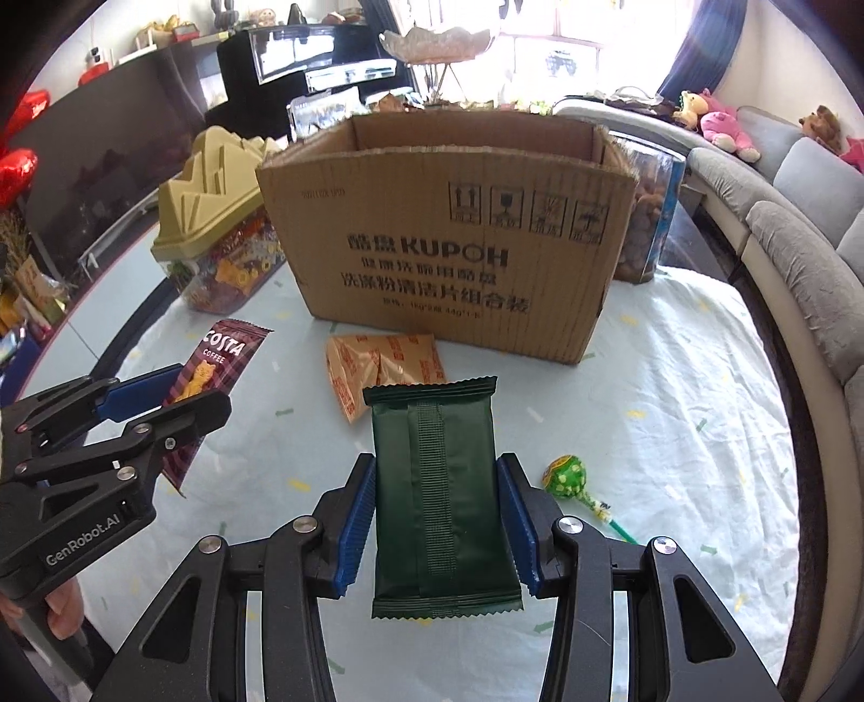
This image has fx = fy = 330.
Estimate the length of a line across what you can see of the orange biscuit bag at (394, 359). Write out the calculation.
Real span ~ 7.7 cm
Opposite edges: (331, 383), (435, 344)
Span in pixels = sqrt((435 - 331)**2 + (383 - 344)**2) = 111 px
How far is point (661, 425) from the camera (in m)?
0.196
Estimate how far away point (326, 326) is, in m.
0.278
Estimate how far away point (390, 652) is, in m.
0.128
